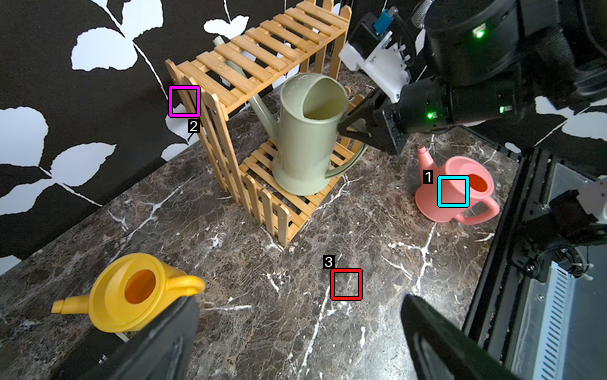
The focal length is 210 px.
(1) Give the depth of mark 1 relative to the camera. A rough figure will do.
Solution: roughly 42 cm
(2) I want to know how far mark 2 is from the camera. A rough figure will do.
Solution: roughly 31 cm
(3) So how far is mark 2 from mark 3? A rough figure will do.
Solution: roughly 41 cm
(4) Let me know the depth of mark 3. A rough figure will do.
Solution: roughly 42 cm
